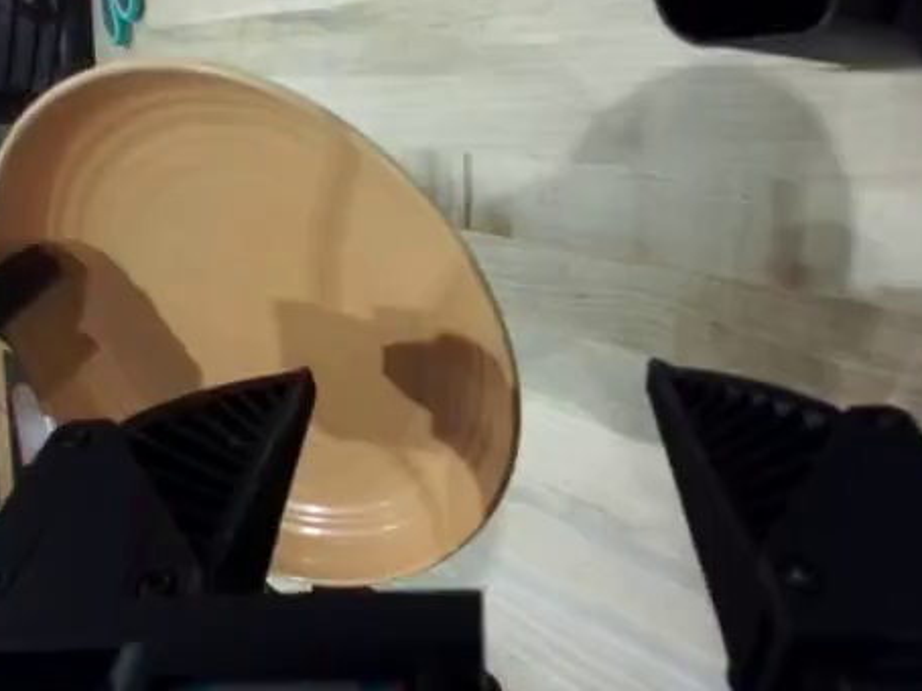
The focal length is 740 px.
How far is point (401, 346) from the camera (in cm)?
22.1
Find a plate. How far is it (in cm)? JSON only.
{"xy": [265, 257], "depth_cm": 22.7}
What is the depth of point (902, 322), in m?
0.29
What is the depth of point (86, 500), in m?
0.13
